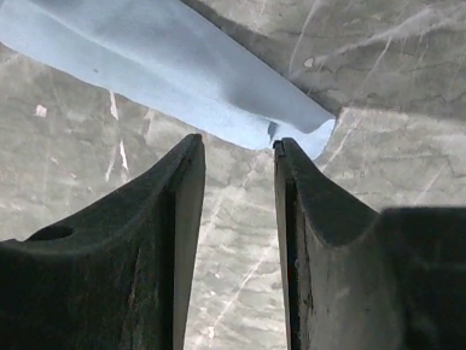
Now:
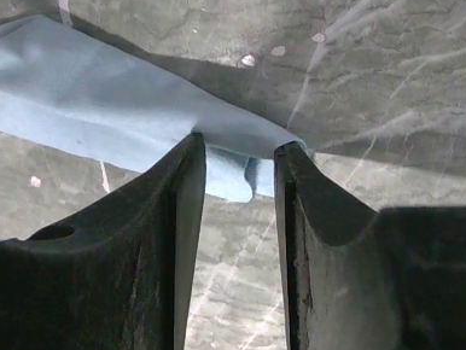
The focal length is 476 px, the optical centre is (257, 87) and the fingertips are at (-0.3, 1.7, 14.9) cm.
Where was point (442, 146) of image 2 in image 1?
[457, 44]
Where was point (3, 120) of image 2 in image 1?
[17, 36]
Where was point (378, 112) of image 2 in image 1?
[394, 12]
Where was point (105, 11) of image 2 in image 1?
out of view
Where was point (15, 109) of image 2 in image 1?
[34, 23]
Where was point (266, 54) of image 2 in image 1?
out of view
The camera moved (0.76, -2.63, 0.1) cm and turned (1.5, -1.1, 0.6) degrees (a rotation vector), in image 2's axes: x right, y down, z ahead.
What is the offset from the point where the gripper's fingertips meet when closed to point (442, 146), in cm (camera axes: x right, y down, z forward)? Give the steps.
In image 1: (457, 44)
Lens distortion: small
With the camera's turn undone = (457, 44) rotated by (-1.5, 1.1, -0.6) degrees = (467, 54)
Shift in y = 54 − 146 = -92 px
Pixels from centre = 54 − 87 = -33 px
Depth = (focal length × move down − pixels from centre × move ahead) ÷ shift = (476 × (-2.63) − (-33) × 0.1) ÷ (-92) = (-1251.88 − (-3.3)) ÷ (-92) = -1248.58 ÷ (-92) = 13.6 cm
Right of the camera = (x − centre x) × depth ÷ focal length = (442 − 257) × 13.6 ÷ 476 = 5.3 cm
Down from the camera = (y − centre y) × depth ÷ focal length = (146 − 87) × 13.6 ÷ 476 = 1.7 cm
From the fingertips = (right, down, depth) − fingertips = (5.3, 1.7, 13.6) − (-0.3, 1.7, 14.9) = (5.6, 0.0, -1.3) cm
Between the fingers? no
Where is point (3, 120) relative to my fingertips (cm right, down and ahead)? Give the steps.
In image 1: (17, 36)
Lens distortion: small
With the camera's turn undone = (17, 36) rotated by (-1.5, 1.1, -0.6) degrees = (28, 51)
Shift in y = 51 − 120 = -69 px
Pixels from centre = 51 − 87 = -36 px
Depth = (focal length × move down − pixels from centre × move ahead) ÷ shift = (476 × (-2.63) − (-36) × 0.1) ÷ (-69) = (-1251.88 − (-3.6)) ÷ (-69) = -1248.28 ÷ (-69) = 18.1 cm
Right of the camera = (x − centre x) × depth ÷ focal length = (3 − 257) × 18.1 ÷ 476 = -9.7 cm
Down from the camera = (y − centre y) × depth ÷ focal length = (120 − 87) × 18.1 ÷ 476 = 1.3 cm
From the fingertips = (right, down, depth) − fingertips = (-9.7, 1.3, 18.1) − (-0.3, 1.7, 14.9) = (-9.4, -0.4, 3.2) cm
Between the fingers? no
